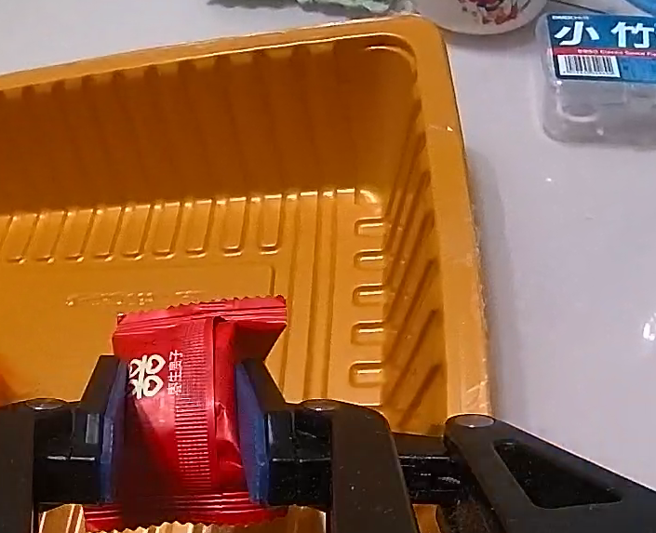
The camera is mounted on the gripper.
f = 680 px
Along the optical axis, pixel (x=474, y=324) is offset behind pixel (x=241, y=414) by fifty-eight millimetres.
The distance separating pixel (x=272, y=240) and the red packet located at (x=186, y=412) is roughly one hundred sixty-seven millimetres.
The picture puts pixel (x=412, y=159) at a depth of two hundred thirty millimetres.
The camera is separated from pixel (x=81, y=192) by three hundred two millimetres.
